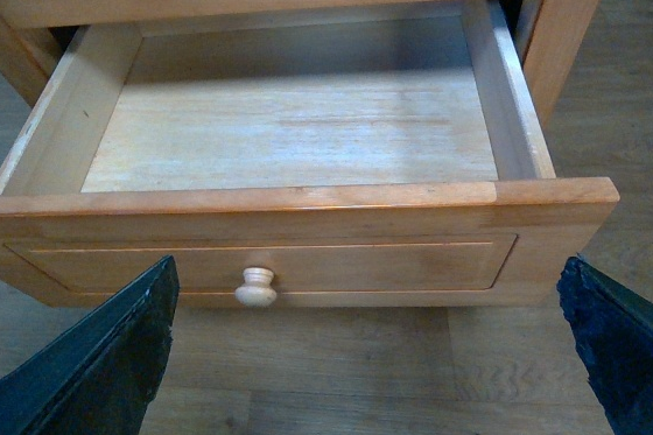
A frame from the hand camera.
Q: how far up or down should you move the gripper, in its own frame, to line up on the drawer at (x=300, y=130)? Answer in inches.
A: Move 3.9 in down.
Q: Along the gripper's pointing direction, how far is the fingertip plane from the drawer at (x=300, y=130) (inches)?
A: 10.8 in or so.
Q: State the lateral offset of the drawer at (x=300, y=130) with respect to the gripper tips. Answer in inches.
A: Best guess: 1.1 in left.
